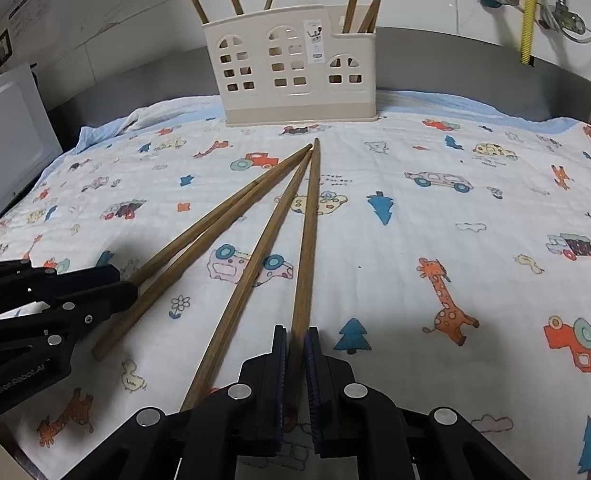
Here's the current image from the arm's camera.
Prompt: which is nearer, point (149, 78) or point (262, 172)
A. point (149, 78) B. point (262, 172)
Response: B. point (262, 172)

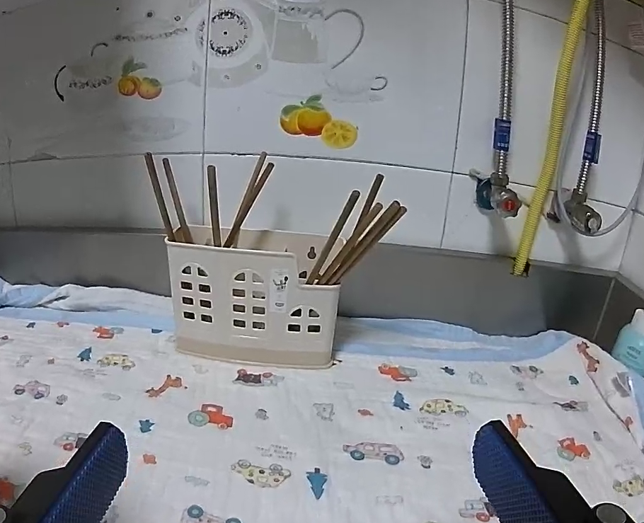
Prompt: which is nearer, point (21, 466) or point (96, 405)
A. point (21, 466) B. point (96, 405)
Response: A. point (21, 466)

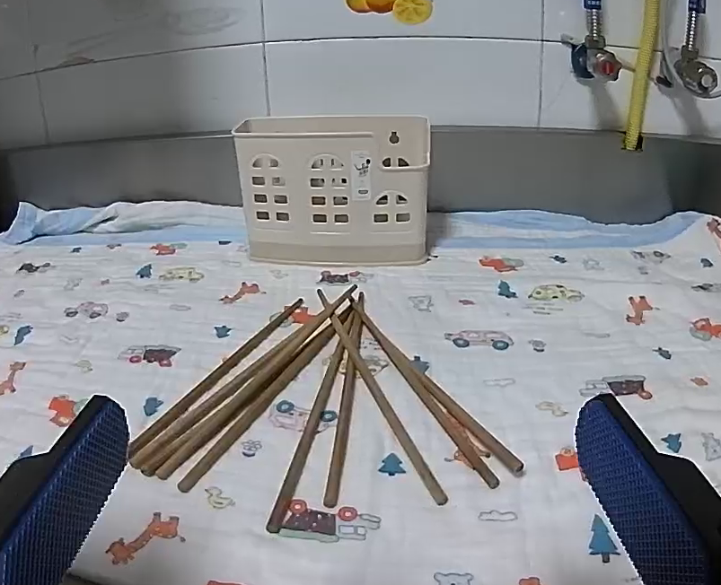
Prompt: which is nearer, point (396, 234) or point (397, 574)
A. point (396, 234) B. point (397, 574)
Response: B. point (397, 574)

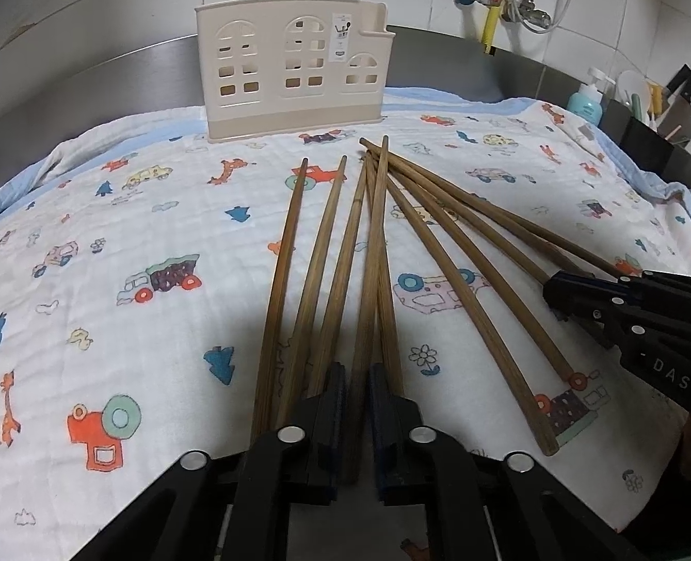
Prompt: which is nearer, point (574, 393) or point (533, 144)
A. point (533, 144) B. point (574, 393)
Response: B. point (574, 393)

